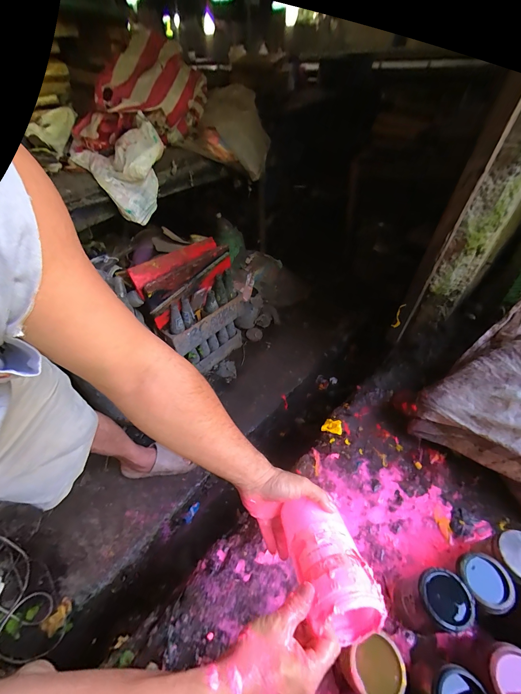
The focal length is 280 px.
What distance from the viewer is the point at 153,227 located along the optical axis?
1566mm

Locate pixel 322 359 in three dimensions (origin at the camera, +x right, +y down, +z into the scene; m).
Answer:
(0.344, 0.070, 1.585)

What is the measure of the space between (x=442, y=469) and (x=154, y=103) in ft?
5.336

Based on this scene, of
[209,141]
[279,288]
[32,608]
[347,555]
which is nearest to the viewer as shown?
[347,555]

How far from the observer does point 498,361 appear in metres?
0.803

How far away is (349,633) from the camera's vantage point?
37.1cm

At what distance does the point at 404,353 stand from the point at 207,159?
1162mm

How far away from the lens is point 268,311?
168.6cm

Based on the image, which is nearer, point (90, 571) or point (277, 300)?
point (90, 571)

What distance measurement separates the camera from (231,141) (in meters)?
1.117

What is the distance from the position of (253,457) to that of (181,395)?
157mm

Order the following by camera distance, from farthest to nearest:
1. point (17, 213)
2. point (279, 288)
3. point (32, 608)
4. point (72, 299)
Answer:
1. point (279, 288)
2. point (32, 608)
3. point (72, 299)
4. point (17, 213)

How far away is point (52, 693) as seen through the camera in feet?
0.787

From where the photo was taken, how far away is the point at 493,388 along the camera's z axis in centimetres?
76.3

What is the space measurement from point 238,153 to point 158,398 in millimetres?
1138

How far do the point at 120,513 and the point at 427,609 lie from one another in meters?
0.976

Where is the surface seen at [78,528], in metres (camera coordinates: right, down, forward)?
(-0.657, 0.654, 1.024)

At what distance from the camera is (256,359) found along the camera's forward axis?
5.220ft

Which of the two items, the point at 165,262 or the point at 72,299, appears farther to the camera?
the point at 165,262

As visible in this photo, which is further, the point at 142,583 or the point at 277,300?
the point at 277,300

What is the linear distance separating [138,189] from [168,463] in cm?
101.6

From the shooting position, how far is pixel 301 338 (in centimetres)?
164.9

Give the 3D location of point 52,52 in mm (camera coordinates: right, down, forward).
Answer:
(-823, -1169, 1127)
